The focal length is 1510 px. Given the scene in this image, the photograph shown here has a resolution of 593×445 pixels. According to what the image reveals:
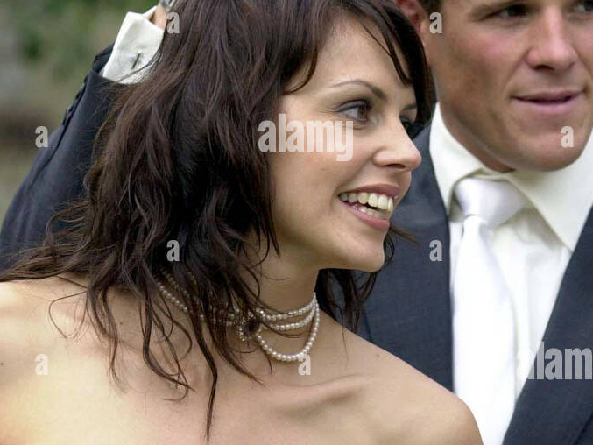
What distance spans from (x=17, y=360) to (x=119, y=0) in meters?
3.50

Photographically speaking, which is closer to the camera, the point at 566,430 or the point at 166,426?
the point at 166,426

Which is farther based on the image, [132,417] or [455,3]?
[455,3]

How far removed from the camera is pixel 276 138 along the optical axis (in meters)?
2.50

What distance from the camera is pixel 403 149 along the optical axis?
97.8 inches

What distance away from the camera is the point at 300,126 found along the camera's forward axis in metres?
2.48

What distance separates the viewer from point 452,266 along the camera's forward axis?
319cm

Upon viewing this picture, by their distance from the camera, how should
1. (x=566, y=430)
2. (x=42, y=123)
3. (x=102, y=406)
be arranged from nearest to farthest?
1. (x=102, y=406)
2. (x=566, y=430)
3. (x=42, y=123)

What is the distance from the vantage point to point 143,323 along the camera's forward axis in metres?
2.53

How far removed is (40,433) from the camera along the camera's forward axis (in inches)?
94.6

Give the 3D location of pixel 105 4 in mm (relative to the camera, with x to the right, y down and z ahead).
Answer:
(-731, -833, 5776)

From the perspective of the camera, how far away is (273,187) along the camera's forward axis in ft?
8.21

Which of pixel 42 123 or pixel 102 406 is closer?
pixel 102 406

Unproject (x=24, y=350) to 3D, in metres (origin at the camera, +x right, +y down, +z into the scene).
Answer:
(-0.44, 0.21, 2.46)

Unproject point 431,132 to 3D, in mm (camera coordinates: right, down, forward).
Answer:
(305, -203, 3416)

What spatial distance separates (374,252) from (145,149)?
1.42ft

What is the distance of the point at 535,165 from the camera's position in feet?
10.3

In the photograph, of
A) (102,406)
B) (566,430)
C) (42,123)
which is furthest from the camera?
(42,123)

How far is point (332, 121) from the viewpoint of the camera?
247cm

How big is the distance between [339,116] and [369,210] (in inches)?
6.4

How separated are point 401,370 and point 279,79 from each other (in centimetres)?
59

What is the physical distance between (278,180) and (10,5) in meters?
3.52

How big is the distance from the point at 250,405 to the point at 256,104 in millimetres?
501
